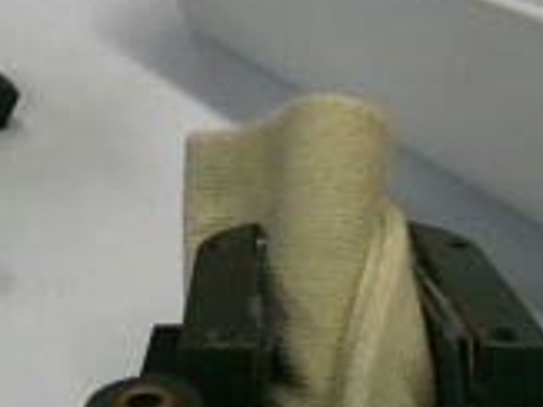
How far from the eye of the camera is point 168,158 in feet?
0.91

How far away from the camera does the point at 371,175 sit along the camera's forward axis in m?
0.10

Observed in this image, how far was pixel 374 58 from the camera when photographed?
0.741ft

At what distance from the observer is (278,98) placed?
287mm

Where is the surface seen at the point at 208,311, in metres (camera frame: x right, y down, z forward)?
(-0.007, 0.012, 0.081)

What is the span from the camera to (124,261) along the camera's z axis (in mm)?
245

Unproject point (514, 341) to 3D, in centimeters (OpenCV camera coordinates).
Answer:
(2.6, 1.5, 7.6)

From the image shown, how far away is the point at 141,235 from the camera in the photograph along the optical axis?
9.92 inches

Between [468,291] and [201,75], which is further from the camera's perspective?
[201,75]

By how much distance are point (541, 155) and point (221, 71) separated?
151 mm

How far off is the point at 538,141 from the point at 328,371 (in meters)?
0.13

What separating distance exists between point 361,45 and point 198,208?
0.388ft

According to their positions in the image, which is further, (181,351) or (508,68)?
(508,68)

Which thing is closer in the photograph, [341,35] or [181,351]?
[181,351]

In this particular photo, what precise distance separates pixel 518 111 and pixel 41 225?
169mm

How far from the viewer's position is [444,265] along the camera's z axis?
0.307ft

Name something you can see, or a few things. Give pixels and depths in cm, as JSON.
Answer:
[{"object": "pale yellow cloth", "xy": [331, 345], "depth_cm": 8.4}]

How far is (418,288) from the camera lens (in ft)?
0.31
